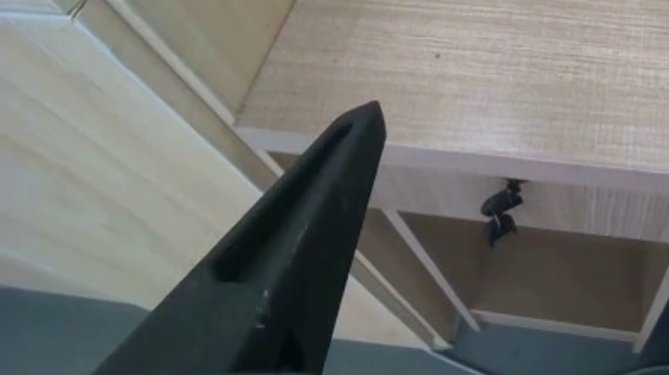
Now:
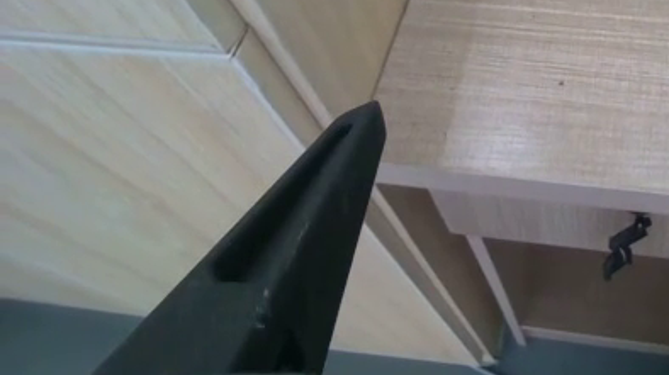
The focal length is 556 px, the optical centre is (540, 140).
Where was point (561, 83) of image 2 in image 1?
[437, 56]
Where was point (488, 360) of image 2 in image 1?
[441, 344]
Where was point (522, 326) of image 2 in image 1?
[471, 310]
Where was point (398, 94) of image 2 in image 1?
[283, 66]
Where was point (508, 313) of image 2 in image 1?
[452, 296]
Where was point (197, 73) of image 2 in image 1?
[48, 35]
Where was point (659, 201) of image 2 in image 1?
[519, 165]
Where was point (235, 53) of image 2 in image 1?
[75, 15]
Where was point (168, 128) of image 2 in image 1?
[44, 91]
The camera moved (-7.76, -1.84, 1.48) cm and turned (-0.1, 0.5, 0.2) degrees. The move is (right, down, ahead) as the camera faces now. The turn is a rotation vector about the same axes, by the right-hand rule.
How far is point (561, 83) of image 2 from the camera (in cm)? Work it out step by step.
Same point in image 1: (437, 56)
Lens distortion: small
Without the rotation = (437, 56) rotated by (0.1, -0.5, -0.2) degrees = (432, 55)
Shift in x = 432 - 561 = -129 px
Pixels from centre = 432 - 540 = -108 px
Depth = (focal length · move right - pixels from centre · move ahead) / shift = (556 · (-7.76) - (-108) · 1.48) / (-129) = (-4314.56 - (-159.84)) / (-129) = -4154.72 / (-129) = 32.2 cm
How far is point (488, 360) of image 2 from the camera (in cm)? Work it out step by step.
Same point in image 1: (441, 344)
Lens distortion: small
Without the rotation = (441, 344) rotated by (0.1, -0.5, -0.2) degrees = (437, 344)
Shift in x = 437 - 488 = -51 px
Pixels from centre = 437 - 540 = -103 px
Depth = (focal length · move right - pixels from centre · move ahead) / shift = (556 · (-7.76) - (-103) · 1.48) / (-51) = (-4314.56 - (-152.44)) / (-51) = -4162.12 / (-51) = 81.6 cm
